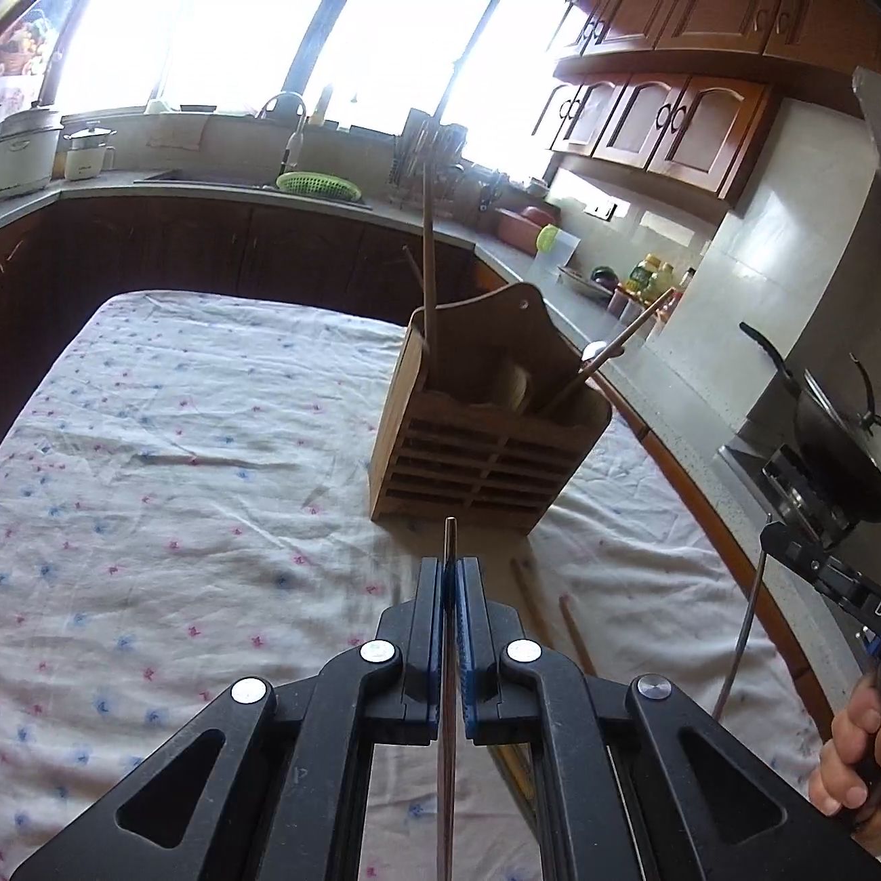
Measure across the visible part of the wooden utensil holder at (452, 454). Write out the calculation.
True size ≈ 17.8 cm
Edges: (483, 524), (502, 288)
Size in the image = √((502 − 483)² + (524 − 288)²) = 237 px
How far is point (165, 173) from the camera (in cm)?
92.0
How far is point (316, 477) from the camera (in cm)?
31.5
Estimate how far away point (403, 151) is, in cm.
119.2
